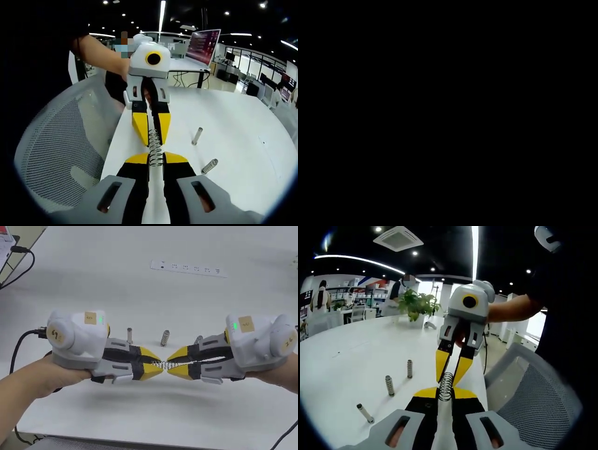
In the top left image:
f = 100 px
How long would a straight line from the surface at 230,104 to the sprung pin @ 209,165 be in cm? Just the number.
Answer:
45.2
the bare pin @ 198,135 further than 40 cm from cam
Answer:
no
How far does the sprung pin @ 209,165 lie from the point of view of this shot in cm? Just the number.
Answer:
15.6
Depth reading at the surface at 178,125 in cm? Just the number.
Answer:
31.4
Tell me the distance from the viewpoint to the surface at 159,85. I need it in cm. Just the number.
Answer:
18.2
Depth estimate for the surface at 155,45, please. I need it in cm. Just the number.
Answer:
14.0
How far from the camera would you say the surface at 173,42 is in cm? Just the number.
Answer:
449.7
